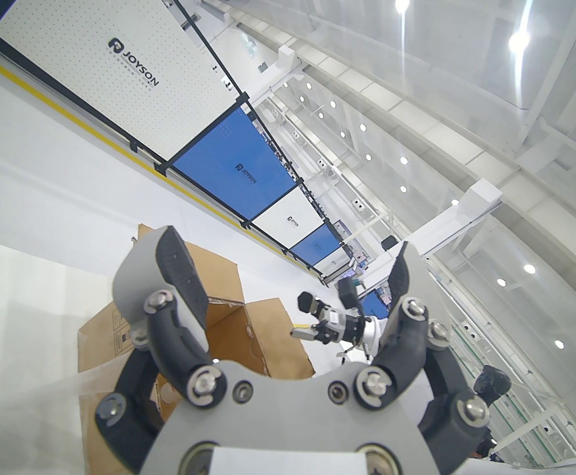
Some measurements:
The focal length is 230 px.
[INFO] the box located at column 229, row 315 camera depth: 0.63 metres
[INFO] closer: pixel column 120, row 321 or pixel column 274, row 27: Pixel column 120, row 321
[INFO] depth at pixel column 335, row 174: 9.57 metres
[INFO] camera-to-pixel column 203, row 115 distance: 2.10 metres
